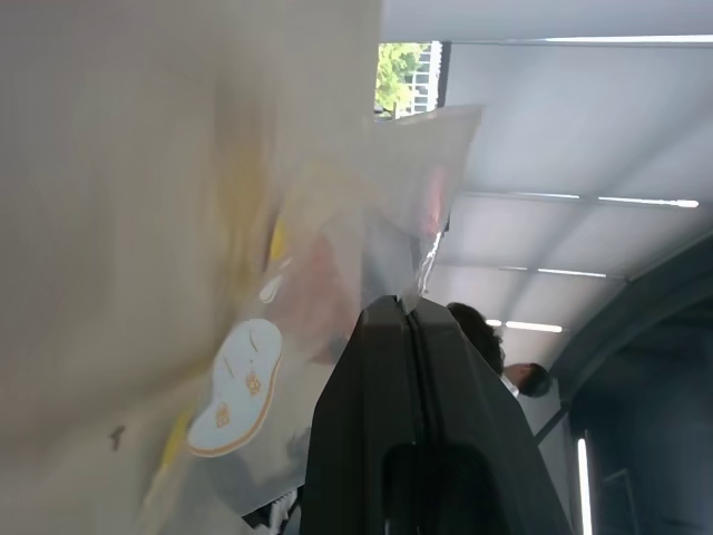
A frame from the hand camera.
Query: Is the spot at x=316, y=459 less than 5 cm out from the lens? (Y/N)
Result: N
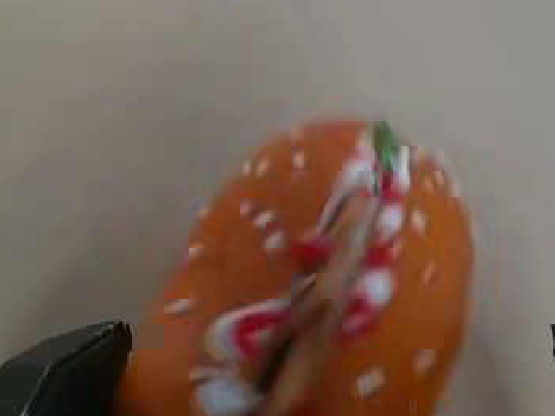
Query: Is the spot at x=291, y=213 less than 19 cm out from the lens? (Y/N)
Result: Y
